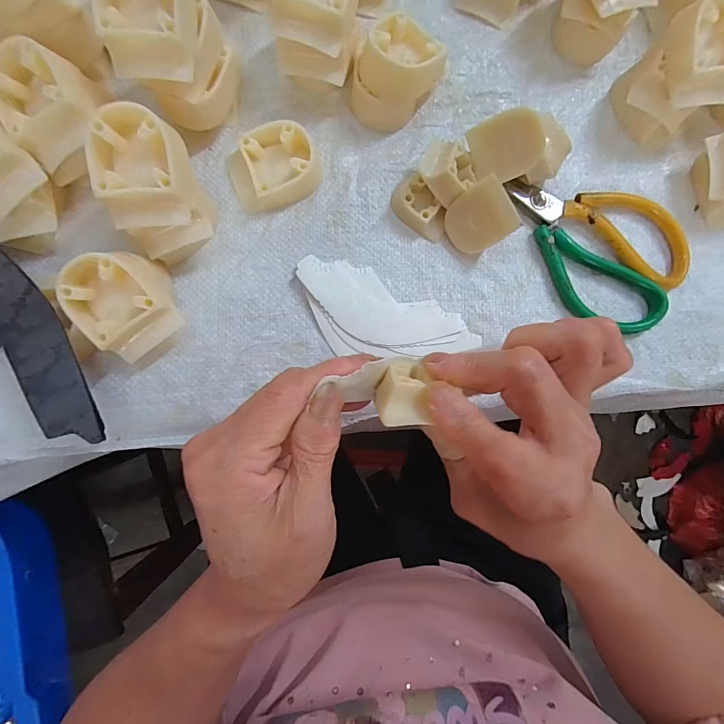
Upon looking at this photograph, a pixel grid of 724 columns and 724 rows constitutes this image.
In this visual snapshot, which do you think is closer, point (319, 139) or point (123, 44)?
point (123, 44)

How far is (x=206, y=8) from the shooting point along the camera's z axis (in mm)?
239

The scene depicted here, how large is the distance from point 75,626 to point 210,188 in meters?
0.551

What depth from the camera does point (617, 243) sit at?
28.4 centimetres

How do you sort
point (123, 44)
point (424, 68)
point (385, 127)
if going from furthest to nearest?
point (385, 127), point (424, 68), point (123, 44)

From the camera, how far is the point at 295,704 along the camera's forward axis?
228 millimetres

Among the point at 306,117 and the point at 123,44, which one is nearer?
the point at 123,44

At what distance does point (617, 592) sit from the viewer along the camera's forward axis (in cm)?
19.1

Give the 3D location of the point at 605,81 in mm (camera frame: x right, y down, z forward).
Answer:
(192, -220, 305)

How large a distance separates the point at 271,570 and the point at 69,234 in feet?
0.889

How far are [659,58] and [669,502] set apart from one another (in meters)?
1.115

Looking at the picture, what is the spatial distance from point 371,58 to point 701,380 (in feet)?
1.074

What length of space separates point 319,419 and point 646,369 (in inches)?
10.34

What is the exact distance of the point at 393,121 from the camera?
0.289m

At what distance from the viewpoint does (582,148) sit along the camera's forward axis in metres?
0.297

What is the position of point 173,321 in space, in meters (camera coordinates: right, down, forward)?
(-0.119, -0.025, 0.256)

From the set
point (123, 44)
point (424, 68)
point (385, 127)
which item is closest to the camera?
point (123, 44)

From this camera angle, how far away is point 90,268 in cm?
23.7

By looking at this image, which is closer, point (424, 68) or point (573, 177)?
point (424, 68)

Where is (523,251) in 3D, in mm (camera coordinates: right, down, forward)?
(121, -82, 291)

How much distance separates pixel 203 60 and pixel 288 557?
280mm

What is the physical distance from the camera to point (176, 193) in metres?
0.233

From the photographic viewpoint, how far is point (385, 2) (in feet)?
0.987
